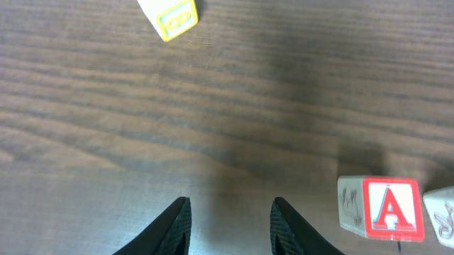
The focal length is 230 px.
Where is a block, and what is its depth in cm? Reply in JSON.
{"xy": [380, 210], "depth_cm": 11.7}
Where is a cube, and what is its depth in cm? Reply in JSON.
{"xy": [438, 198], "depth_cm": 13.7}
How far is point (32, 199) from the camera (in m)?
0.148
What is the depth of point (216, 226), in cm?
14.4
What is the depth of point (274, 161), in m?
0.153
